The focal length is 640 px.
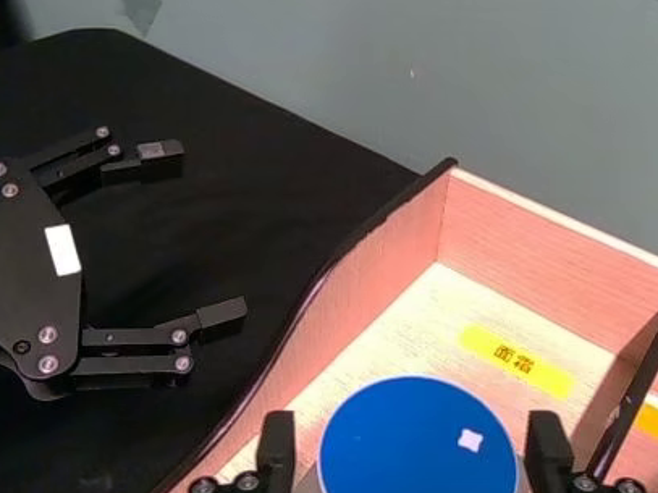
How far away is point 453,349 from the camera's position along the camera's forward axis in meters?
0.27

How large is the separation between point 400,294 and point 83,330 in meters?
0.13

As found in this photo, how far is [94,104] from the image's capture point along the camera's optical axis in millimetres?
589

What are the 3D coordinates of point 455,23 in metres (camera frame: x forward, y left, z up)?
(0.425, -0.086, 0.153)

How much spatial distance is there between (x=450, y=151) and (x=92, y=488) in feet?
1.07

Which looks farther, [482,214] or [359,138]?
[359,138]

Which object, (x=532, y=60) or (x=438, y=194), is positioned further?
(x=532, y=60)

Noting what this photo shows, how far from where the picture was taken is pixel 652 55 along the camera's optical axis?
0.35 m

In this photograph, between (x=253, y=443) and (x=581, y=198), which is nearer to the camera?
(x=253, y=443)

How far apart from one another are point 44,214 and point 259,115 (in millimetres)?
354

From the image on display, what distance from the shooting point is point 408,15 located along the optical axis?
44.8 cm

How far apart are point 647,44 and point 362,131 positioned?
0.25 meters

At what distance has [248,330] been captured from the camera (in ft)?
1.28

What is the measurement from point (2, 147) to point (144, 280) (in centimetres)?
21.5

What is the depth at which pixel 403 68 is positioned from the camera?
0.47 meters

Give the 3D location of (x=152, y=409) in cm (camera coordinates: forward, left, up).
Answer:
(34.5, 9.2, -8.6)

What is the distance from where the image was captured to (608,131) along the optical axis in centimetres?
38.8

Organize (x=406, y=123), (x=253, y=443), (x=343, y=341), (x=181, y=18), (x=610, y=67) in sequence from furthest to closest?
(x=181, y=18)
(x=406, y=123)
(x=610, y=67)
(x=343, y=341)
(x=253, y=443)

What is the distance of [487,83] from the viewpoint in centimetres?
43.1

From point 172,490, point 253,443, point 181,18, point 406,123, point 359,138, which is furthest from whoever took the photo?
point 181,18

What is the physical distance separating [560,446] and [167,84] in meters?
0.55

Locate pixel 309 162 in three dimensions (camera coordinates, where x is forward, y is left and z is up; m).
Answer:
(0.520, 0.015, 0.069)

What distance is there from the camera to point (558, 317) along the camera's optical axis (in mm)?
274
